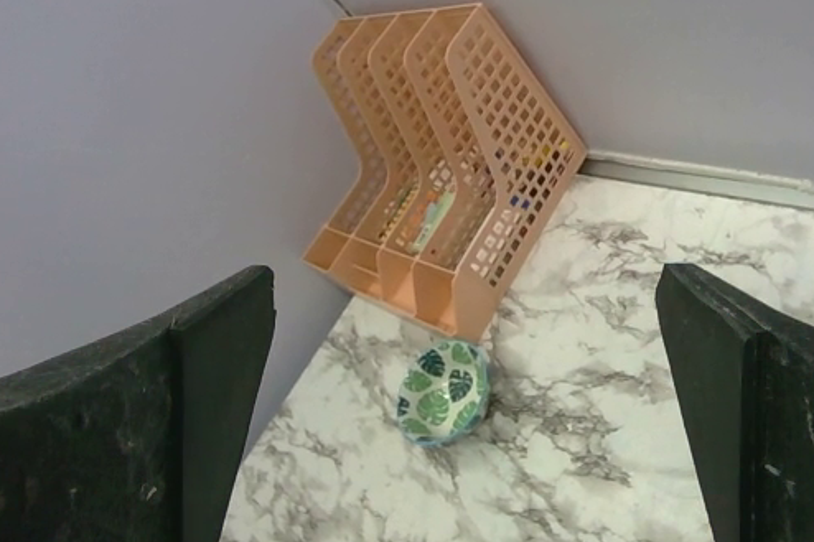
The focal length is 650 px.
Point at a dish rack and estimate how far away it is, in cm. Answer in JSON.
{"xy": [468, 154], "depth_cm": 85.3}
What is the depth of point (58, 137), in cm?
76.2
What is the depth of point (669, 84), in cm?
69.4
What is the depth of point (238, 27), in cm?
88.3
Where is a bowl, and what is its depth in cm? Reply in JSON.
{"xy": [444, 396], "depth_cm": 77.2}
